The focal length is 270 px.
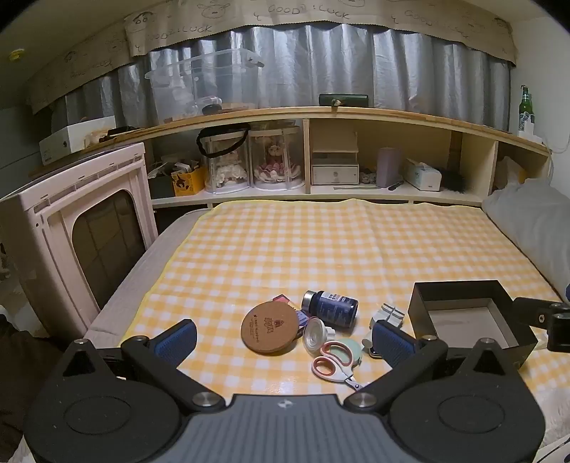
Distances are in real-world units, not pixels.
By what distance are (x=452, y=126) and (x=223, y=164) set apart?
79.5cm

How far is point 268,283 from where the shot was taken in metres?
0.54

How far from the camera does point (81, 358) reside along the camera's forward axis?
0.07 m

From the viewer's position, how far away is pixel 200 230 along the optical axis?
706 mm

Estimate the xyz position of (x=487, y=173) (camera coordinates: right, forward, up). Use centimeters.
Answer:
(75.5, 73.3, 32.4)

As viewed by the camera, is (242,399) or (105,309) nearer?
(242,399)

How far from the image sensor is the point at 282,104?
0.94 m

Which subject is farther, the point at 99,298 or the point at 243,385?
the point at 99,298

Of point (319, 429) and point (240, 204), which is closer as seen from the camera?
point (319, 429)

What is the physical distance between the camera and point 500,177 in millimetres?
808

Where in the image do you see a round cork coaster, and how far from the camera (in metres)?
(269, 327), 0.417 metres

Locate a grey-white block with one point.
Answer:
(390, 313)

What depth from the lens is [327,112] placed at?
68.2 centimetres

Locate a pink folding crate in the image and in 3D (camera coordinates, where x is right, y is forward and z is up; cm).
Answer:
[71, 228], at (-41.0, 39.1, 6.2)

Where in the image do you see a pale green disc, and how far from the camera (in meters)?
(354, 345), 0.389 meters

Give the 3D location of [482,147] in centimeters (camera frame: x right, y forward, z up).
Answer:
(75.3, 73.0, 42.7)

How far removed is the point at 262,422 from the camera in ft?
0.17

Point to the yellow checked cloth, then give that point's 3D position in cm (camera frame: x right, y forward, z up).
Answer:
[285, 249], at (0.4, 62.8, 2.5)

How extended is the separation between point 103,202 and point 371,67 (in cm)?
106.1

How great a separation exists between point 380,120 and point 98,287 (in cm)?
87.2

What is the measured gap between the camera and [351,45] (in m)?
0.77

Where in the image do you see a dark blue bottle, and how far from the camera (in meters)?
[330, 308], 0.427 meters

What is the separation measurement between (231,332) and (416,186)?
0.82m
